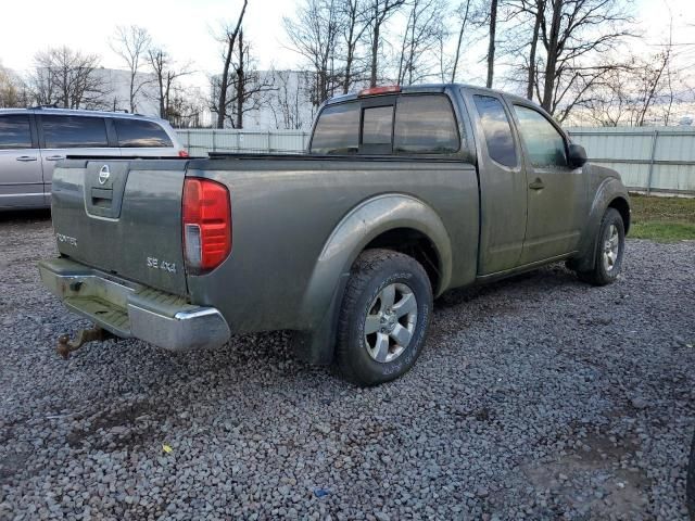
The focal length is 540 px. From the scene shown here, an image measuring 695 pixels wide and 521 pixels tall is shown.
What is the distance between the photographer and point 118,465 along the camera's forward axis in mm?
2490

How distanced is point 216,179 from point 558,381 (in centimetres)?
242

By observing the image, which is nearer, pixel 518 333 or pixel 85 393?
pixel 85 393

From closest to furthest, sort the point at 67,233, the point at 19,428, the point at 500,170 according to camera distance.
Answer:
1. the point at 19,428
2. the point at 67,233
3. the point at 500,170

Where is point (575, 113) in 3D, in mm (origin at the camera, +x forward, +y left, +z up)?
(25125, -10628, 6874)

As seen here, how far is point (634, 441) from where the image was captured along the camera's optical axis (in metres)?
2.71

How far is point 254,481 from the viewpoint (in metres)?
2.40

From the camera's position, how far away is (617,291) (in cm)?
550

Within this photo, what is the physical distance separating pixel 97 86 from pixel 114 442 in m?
52.1

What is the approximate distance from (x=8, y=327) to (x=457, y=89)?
3.97 meters

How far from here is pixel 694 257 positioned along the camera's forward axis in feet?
23.8

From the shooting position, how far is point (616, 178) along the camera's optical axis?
5.69m

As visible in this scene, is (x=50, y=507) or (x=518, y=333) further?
(x=518, y=333)

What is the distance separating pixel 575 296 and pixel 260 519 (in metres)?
4.12

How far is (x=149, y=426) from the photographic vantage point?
2.83 metres

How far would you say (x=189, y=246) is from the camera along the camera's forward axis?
2.46 metres

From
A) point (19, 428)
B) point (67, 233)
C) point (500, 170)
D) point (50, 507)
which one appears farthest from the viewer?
point (500, 170)

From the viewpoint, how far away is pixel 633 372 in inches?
138

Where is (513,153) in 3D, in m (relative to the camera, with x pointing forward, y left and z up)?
(4.23, -1.30, 0.84)

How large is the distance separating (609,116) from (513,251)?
26.8m

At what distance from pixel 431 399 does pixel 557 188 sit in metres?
2.48

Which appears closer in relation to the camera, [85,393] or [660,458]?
[660,458]

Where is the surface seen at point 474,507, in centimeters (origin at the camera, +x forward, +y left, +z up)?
(225, -53, -104)
